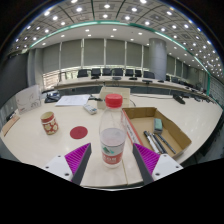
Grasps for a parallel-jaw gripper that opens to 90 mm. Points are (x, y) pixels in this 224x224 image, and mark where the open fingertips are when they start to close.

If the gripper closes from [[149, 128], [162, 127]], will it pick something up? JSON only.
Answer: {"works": true}

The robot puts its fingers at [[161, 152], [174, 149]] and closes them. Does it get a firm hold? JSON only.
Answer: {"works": false, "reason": "off_balance"}

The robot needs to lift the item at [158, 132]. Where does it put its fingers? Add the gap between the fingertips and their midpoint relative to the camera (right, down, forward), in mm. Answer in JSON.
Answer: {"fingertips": [[150, 126], [164, 133]], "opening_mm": 89, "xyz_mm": [230, 94, 399]}

